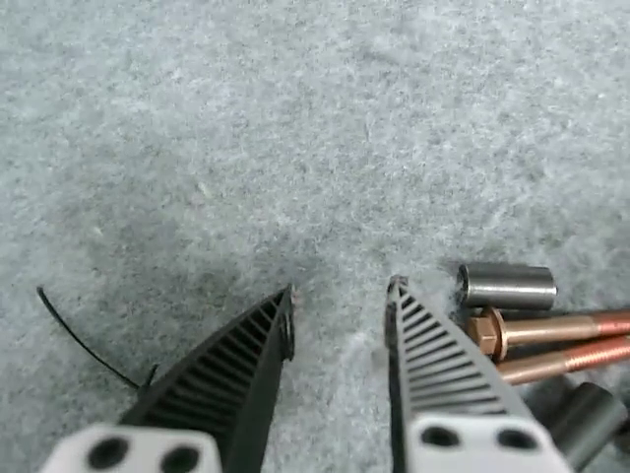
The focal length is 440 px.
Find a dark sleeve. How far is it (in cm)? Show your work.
Location: (507, 285)
Edges: (506, 308), (508, 263)
Size in pixels = √((508 - 506)² + (308 - 263)²) = 45 px
True size ≈ 1.7 cm
Depth = focal length · true size / size in pixels = 440 · 1.7 / 45 = 16.6 cm
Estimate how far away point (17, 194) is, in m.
0.217
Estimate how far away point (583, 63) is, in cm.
23.8
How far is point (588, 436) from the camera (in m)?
0.142
